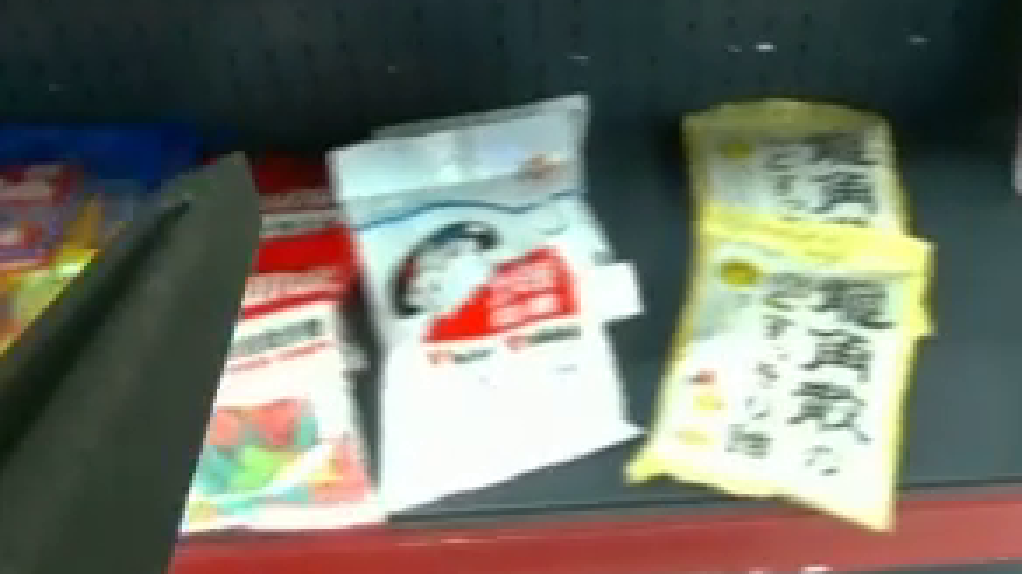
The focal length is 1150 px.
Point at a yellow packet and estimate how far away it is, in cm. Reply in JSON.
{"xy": [806, 292], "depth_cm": 66.7}
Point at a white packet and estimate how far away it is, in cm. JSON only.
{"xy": [505, 386], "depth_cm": 62.2}
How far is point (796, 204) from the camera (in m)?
0.717
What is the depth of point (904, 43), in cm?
75.9
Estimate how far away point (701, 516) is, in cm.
60.0
